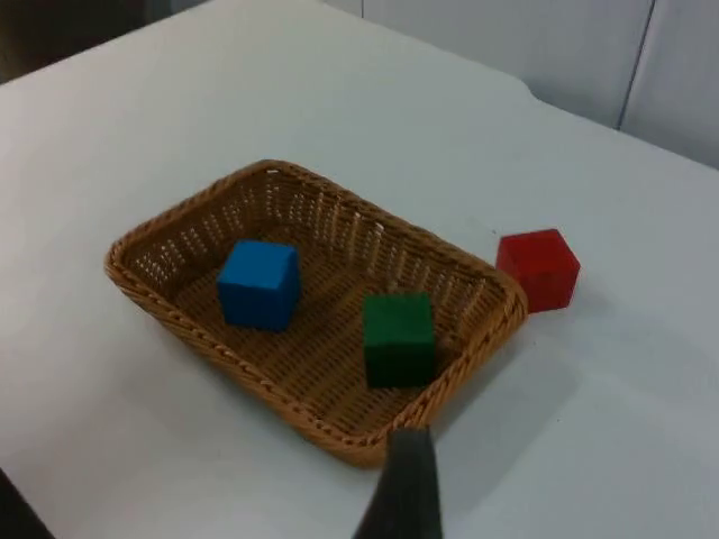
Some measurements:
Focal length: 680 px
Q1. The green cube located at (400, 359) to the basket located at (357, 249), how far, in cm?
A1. 14.2 cm

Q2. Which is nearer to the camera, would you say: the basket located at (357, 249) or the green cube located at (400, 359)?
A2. the green cube

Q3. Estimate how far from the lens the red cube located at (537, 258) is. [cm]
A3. 54.8 cm

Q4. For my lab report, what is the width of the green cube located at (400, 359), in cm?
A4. 4.8 cm

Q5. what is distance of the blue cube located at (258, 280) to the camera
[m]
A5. 0.520 m

